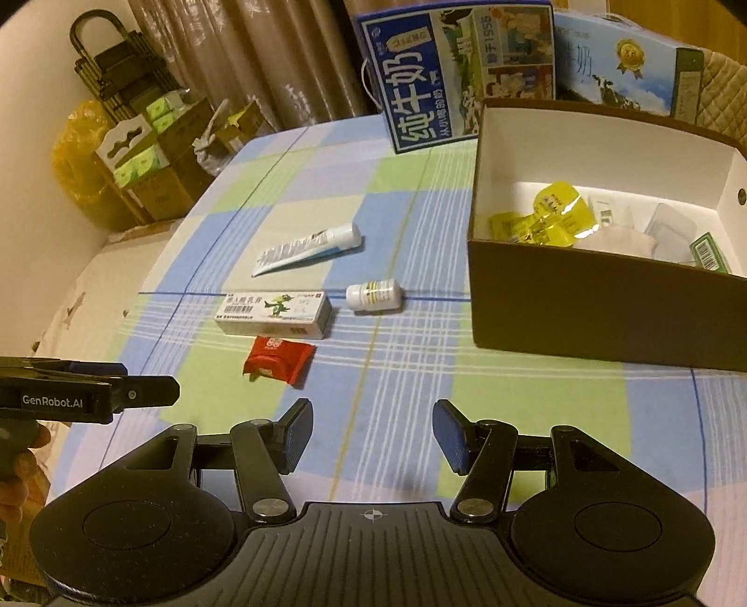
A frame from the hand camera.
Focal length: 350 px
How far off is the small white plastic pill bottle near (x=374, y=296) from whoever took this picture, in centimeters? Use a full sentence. The range from the camera to the small white plastic pill bottle near (x=374, y=296) is 32.2 cm.
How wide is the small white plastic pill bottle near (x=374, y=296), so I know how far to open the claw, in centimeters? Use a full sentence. The width of the small white plastic pill bottle near (x=374, y=296) is 2.7 cm.
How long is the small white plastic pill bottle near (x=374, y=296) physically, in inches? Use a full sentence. The object referred to as the small white plastic pill bottle near (x=374, y=296) is roughly 2.1 in long.
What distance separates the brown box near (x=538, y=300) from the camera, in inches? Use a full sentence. The camera is separated from the brown box near (x=538, y=300) by 8.4 in.
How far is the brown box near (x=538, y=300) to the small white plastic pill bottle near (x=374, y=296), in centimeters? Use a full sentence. The actual distance between the brown box near (x=538, y=300) and the small white plastic pill bottle near (x=374, y=296) is close to 15.3 cm.
